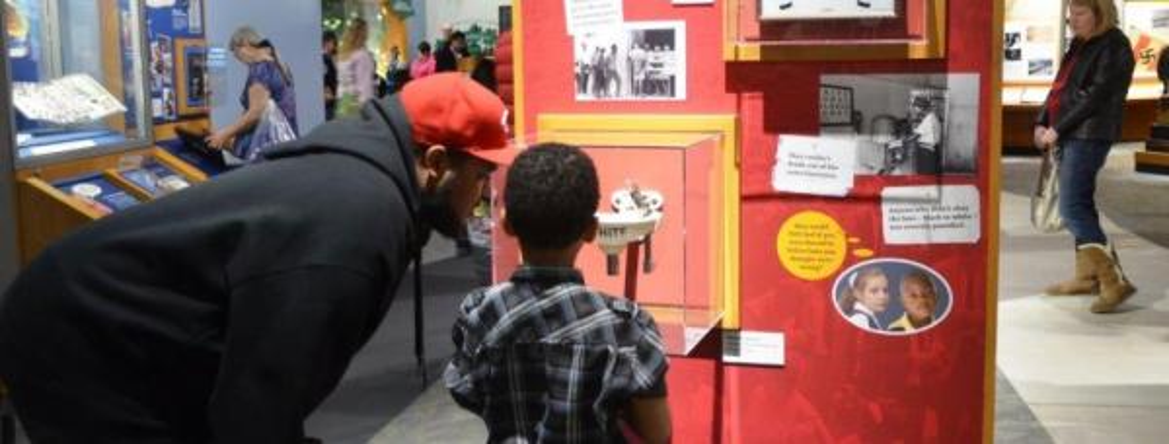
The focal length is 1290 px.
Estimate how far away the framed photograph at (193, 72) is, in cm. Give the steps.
Opposite edges: (189, 37), (191, 116)
Physical span ~ 38.1 cm
Span in pixels = sqrt((191 - 189)**2 + (116 - 37)**2) = 79 px
Depth = focal length * physical span / span in pixels = 1290 * 38.1 / 79 = 622.1 cm
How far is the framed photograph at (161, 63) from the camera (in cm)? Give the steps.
Opposite edges: (158, 34), (159, 92)
Physical span ~ 27.1 cm
Span in pixels = sqrt((159 - 158)**2 + (92 - 34)**2) = 58 px
Depth = focal length * physical span / span in pixels = 1290 * 27.1 / 58 = 602.7 cm
